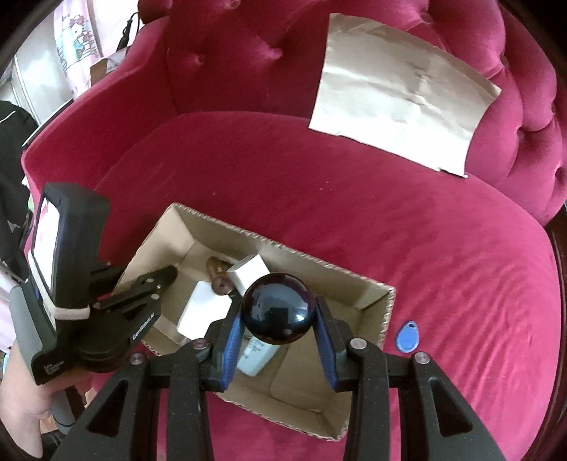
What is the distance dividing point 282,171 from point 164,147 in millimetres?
257

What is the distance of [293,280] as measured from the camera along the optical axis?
107mm

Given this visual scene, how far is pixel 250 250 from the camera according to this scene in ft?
0.640

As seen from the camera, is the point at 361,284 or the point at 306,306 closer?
the point at 306,306

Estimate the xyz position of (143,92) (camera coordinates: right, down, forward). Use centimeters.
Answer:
(-32.0, -36.1, 34.2)

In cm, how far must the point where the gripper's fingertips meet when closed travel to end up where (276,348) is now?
6.9

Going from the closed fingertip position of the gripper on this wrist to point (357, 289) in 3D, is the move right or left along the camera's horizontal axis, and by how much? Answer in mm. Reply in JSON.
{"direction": "right", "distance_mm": 61}

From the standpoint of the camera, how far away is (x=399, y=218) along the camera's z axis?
248 mm

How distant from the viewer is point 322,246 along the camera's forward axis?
23.7 centimetres

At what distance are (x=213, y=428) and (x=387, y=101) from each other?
51.5cm

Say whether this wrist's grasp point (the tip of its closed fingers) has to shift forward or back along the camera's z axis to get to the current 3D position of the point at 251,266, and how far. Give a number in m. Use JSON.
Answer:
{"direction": "forward", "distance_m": 0.057}

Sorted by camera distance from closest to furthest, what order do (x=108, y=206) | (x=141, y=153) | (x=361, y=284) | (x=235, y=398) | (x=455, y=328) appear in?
(x=108, y=206), (x=235, y=398), (x=361, y=284), (x=455, y=328), (x=141, y=153)

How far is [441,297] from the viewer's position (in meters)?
0.198

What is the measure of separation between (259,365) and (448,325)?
0.211 meters

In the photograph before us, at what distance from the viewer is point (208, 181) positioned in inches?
11.58

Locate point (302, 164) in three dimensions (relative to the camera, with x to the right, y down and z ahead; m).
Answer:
(0.032, -0.117, 0.298)

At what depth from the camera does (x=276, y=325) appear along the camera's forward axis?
0.095m

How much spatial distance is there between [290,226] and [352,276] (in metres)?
0.115

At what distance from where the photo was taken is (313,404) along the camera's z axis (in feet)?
0.520

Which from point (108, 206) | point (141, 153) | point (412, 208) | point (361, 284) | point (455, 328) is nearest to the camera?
point (108, 206)

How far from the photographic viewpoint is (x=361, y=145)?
31.8cm

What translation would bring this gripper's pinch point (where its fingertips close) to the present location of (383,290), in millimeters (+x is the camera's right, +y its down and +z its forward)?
(76, -4, 18)

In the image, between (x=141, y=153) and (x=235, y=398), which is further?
(x=141, y=153)

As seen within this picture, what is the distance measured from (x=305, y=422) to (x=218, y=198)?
10.50 inches

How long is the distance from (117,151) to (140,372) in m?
0.498

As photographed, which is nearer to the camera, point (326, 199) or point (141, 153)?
point (326, 199)

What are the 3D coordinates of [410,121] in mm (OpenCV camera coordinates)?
(231, -219, 289)
